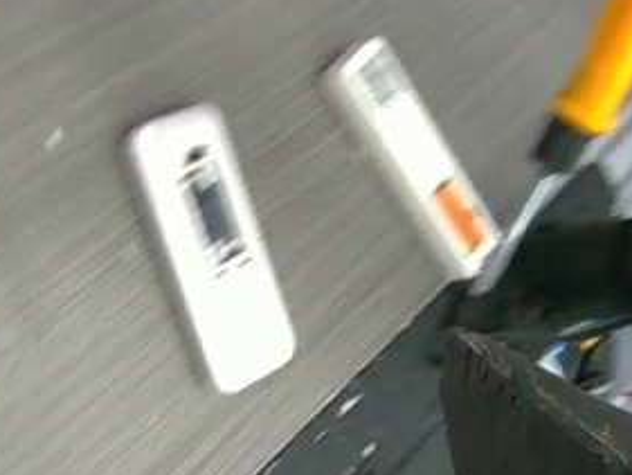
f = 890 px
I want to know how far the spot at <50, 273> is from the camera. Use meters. 0.373 m from the camera.
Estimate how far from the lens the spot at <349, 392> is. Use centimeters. Roughly 47.9 cm.
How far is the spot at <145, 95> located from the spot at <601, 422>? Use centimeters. Somewhere around 34.2 cm.
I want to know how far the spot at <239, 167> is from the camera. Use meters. That's 0.446 m.
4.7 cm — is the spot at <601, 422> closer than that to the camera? No.
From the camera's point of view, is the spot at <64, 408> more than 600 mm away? No.
